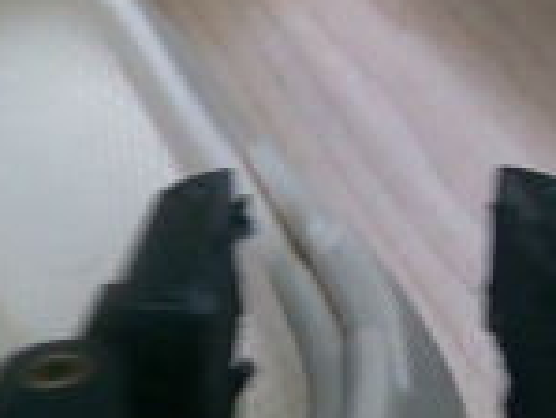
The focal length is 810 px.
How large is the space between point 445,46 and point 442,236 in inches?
1.96

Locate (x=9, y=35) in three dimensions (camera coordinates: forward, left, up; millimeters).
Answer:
(172, 57, 37)

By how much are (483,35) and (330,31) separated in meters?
0.04

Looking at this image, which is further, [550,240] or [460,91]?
[460,91]

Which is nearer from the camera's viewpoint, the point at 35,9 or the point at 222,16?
the point at 35,9

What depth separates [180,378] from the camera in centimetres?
7.6

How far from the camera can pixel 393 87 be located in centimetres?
19.9

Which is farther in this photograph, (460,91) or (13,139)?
(460,91)

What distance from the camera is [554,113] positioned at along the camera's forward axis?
190mm

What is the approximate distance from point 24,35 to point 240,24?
61mm

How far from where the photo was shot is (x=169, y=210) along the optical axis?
9.4 cm

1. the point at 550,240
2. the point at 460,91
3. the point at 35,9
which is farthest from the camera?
the point at 460,91

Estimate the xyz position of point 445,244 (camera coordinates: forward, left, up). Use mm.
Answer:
(184, -38, -8)

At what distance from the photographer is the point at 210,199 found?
0.10 metres

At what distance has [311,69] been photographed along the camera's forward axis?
0.670 feet

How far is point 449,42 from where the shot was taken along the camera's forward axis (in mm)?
201

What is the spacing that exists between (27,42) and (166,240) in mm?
102

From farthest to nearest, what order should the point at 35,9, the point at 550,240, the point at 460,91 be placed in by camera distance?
the point at 460,91
the point at 35,9
the point at 550,240

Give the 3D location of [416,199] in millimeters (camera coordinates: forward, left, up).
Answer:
(188, -32, 2)

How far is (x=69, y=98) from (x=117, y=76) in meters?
0.01

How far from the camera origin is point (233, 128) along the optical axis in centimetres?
20.1

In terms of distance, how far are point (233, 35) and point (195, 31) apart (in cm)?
1.0

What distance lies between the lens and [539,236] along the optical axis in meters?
0.09
